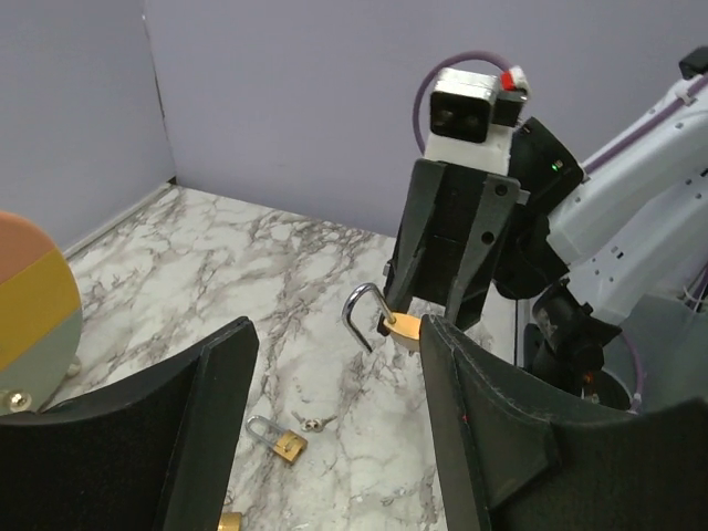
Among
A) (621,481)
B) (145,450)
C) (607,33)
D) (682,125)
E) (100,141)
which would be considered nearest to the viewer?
(621,481)

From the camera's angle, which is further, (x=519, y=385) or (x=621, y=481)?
(x=519, y=385)

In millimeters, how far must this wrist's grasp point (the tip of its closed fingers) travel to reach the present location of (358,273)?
587

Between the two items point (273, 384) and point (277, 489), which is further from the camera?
point (273, 384)

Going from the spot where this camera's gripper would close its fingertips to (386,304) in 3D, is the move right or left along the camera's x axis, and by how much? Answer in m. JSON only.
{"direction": "right", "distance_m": 0.023}

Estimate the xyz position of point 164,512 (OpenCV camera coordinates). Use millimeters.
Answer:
(-35, 44, 78)

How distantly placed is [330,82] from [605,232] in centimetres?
53.4

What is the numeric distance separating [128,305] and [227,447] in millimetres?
597

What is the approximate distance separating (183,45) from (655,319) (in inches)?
37.18

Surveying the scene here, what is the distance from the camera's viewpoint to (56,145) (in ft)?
2.197

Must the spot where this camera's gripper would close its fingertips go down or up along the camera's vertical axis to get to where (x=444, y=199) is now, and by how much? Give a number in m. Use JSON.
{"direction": "up", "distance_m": 0.067}

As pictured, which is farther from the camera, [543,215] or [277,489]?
[277,489]

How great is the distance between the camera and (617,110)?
63.9 centimetres

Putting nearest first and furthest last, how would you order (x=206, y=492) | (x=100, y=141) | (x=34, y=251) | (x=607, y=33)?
(x=206, y=492) → (x=34, y=251) → (x=607, y=33) → (x=100, y=141)

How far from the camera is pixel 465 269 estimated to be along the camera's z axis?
0.874 feet

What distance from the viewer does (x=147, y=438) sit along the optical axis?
0.072 meters

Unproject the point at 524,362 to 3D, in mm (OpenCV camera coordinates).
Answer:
(231, 126, 599)

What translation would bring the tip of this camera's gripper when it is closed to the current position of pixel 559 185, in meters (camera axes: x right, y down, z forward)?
(0.174, -0.090, 0.210)

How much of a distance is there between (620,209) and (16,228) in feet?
1.799

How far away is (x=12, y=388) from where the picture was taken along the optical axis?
430mm

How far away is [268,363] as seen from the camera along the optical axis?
1.872 feet

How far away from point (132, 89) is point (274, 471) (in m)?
0.713

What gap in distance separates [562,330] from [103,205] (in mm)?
782

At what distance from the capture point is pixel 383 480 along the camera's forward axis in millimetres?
462

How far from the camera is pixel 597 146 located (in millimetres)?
675

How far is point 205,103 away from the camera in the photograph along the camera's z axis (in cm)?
83.9

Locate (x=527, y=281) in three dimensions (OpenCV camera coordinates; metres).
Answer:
(0.156, 0.009, 0.398)
